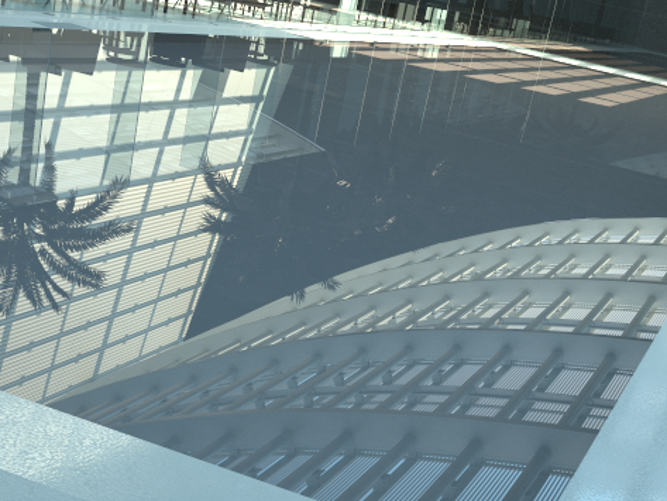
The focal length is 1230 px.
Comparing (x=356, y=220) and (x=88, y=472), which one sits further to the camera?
(x=356, y=220)

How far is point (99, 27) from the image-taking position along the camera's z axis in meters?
17.6

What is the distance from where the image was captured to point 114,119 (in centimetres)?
1010

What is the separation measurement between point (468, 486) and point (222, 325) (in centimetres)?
160

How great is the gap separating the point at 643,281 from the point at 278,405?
13.9ft

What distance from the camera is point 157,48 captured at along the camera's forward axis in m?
16.4

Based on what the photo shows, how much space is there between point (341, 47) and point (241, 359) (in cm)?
1958

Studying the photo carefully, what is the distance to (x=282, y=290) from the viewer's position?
237 inches

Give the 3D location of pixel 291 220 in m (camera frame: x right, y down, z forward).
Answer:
(-0.26, -0.17, 7.65)

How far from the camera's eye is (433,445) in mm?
4353

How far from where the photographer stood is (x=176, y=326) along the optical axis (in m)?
5.11

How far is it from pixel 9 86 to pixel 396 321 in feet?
19.3

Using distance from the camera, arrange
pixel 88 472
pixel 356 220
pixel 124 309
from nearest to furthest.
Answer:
pixel 88 472
pixel 124 309
pixel 356 220

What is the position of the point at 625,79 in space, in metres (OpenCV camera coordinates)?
(7.97, -4.56, 34.87)

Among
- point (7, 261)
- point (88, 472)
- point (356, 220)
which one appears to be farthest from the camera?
point (356, 220)

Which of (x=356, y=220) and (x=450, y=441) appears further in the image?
(x=356, y=220)

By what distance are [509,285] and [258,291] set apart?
1.83m

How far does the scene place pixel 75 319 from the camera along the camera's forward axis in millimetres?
4932

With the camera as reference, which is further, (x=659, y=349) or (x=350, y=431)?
(x=659, y=349)

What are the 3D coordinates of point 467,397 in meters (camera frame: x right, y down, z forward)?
(0.54, 0.59, 4.97)

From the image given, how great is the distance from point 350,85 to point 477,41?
22.3m

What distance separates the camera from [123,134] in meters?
9.47

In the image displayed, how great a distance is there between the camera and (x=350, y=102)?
1492cm
